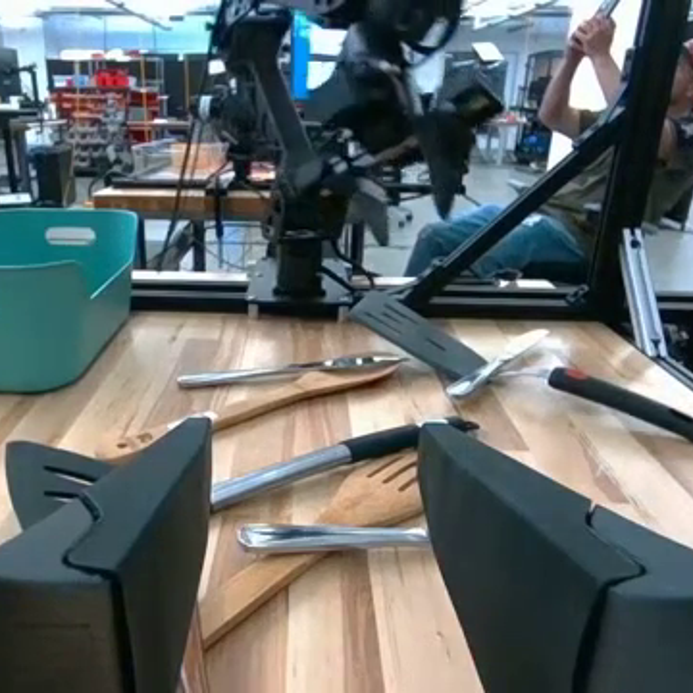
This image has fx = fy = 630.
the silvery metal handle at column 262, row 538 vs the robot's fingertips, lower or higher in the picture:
lower
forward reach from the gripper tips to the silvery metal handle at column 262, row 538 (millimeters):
199
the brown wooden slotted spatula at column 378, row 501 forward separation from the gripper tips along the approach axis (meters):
0.24
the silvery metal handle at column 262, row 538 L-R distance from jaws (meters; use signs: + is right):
-0.01
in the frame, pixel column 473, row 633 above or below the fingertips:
below
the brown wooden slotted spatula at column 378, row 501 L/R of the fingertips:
right
